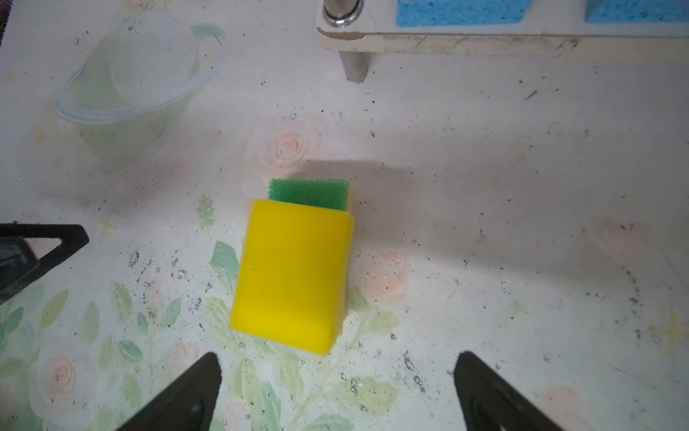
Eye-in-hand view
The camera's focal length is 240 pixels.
Would moving the gripper to the right take it toward the thick bright yellow sponge block at column 290, row 297?
a: Yes
b: No
b: No
To get the thick bright yellow sponge block at column 290, row 297 onto the green sponge at column 326, row 193, is the required image direction down or up?
a: down
b: up
b: up
